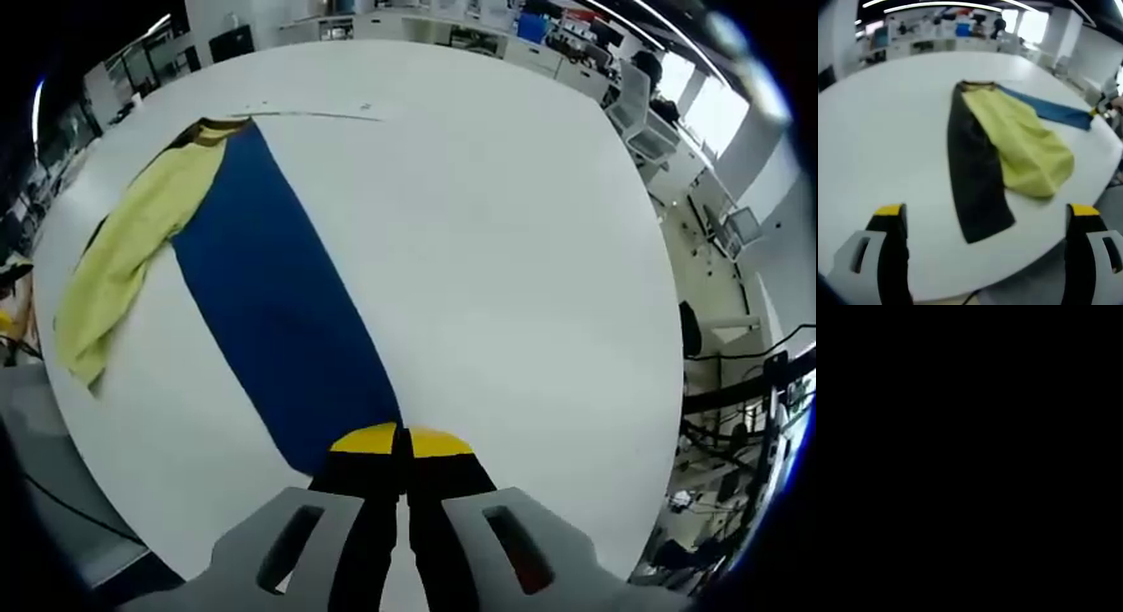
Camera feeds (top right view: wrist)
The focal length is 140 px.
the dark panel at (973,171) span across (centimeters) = 10
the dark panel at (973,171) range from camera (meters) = 0.25
